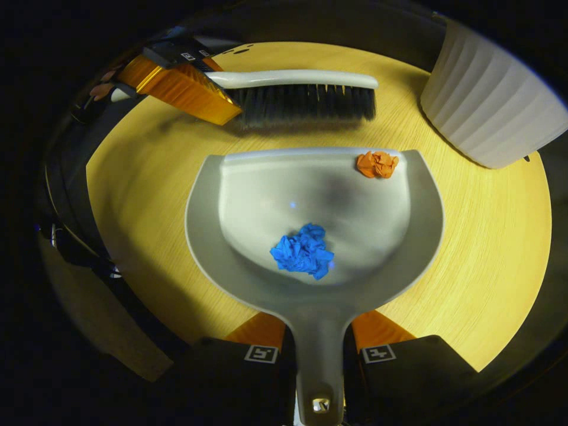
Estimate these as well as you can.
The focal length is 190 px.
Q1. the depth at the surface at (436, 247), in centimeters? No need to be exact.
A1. Roughly 10 centimeters from the viewpoint.

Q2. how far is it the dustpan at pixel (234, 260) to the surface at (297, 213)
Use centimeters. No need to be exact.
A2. Estimated: 7 centimeters.

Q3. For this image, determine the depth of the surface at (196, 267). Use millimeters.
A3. About 171 millimeters from the camera.

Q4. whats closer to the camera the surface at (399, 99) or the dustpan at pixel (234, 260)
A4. Pretty sure it's the dustpan at pixel (234, 260).

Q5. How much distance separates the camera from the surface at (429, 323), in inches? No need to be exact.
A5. It's roughly 4 inches from the lens.

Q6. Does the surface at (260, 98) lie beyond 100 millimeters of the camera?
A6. Yes

